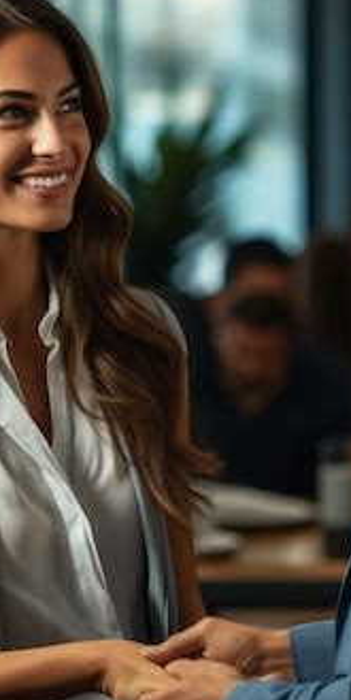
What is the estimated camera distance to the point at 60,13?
123 inches

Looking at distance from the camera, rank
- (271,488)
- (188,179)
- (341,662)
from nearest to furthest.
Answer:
(341,662) → (271,488) → (188,179)

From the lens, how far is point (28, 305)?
3.18 m

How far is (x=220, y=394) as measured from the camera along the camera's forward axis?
7.79 metres

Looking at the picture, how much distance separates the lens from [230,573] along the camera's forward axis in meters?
5.87

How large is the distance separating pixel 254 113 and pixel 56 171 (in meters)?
15.7

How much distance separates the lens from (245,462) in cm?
766

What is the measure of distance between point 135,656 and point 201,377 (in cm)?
507

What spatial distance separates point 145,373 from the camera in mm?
3176

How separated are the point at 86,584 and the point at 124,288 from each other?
1.37 feet

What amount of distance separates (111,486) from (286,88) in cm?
1600

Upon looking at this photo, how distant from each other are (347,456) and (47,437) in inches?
125

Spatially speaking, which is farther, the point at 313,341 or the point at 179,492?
the point at 313,341

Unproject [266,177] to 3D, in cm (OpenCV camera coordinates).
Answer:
(56, -105, 1904)

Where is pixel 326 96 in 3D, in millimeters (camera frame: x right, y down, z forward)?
(915, -1534, 19004)

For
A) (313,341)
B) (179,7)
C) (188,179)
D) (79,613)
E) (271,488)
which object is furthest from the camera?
(179,7)

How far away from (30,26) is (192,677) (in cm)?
69

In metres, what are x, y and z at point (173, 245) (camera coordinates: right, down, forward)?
(-0.01, -0.42, 12.73)

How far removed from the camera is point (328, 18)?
18.9m

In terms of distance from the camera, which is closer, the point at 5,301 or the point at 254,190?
the point at 5,301

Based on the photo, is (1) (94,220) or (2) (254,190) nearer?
(1) (94,220)

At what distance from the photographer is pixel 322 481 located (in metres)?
6.05

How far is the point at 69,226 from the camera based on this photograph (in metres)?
3.22
